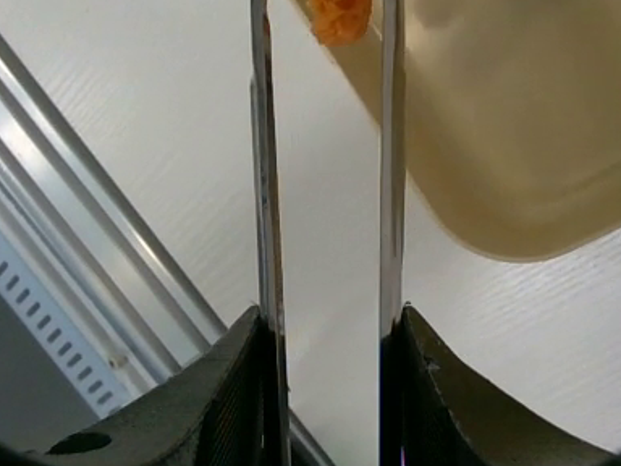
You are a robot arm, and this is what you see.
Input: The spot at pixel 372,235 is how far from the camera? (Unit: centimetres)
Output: 30.6
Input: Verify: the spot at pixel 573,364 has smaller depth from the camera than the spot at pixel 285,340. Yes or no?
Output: Yes
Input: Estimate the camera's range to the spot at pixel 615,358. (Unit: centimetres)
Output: 27.4
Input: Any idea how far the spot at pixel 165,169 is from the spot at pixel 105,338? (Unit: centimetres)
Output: 12.8
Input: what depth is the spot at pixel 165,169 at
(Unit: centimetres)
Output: 34.6
